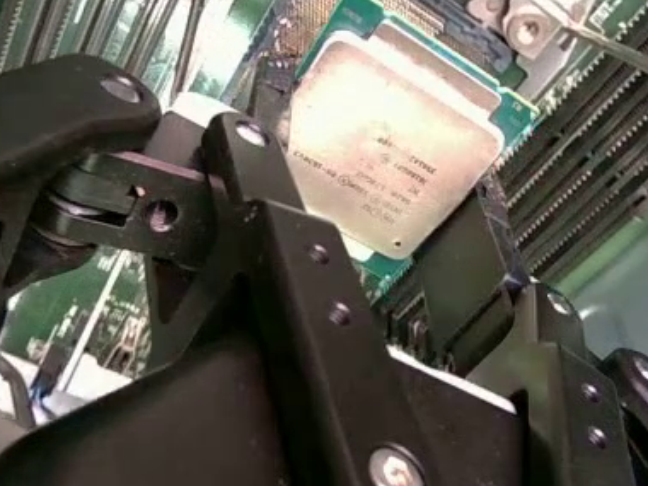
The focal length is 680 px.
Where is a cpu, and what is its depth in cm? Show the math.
Position in the image: (389, 135)
Opposite edges: (301, 71), (468, 190)
Size in pixels = √((468 - 301)² + (190 - 71)²) = 205 px
Actual size ≈ 4.5 cm
Depth = focal length × actual size / size in pixels = 680 × 4.5 / 205 = 14.9 cm
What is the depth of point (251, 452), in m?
0.069
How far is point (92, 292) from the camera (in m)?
0.210
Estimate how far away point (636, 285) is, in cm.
18.3
